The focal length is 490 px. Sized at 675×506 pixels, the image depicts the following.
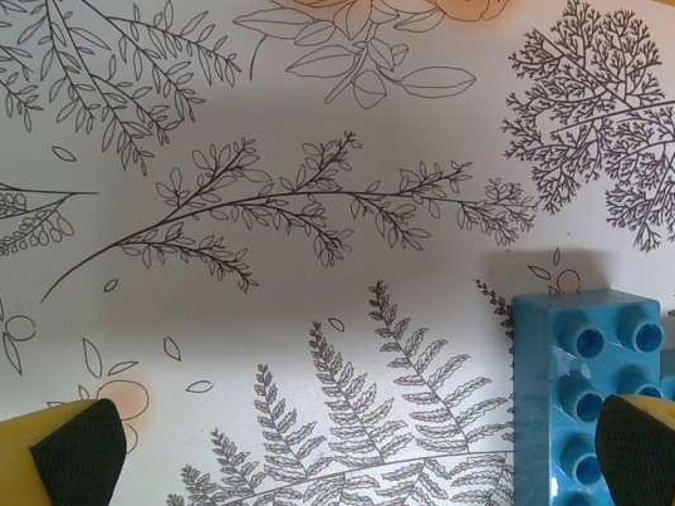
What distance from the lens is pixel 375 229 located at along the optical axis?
13.1cm

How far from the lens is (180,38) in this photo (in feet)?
0.394

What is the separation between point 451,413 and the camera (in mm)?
139

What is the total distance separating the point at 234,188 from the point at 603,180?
0.341 ft

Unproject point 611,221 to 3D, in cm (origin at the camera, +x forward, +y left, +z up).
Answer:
(14.0, -8.0, 0.9)

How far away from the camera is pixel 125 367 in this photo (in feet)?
0.414

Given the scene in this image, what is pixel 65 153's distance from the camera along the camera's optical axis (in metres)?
0.119

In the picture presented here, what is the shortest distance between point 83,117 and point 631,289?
15.7cm

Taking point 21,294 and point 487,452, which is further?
point 487,452

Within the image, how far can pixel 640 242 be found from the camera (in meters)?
0.141

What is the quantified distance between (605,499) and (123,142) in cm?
15.2

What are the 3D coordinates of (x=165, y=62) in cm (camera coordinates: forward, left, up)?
(12.0, 4.3, 4.7)

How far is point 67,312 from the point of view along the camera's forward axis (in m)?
0.123

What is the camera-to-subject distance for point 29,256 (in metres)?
0.121

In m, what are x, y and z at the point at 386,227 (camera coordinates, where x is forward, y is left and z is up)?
(0.131, -0.013, 0.007)

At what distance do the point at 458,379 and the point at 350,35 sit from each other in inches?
3.86

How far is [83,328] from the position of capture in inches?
4.88

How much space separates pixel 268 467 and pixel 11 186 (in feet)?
0.316
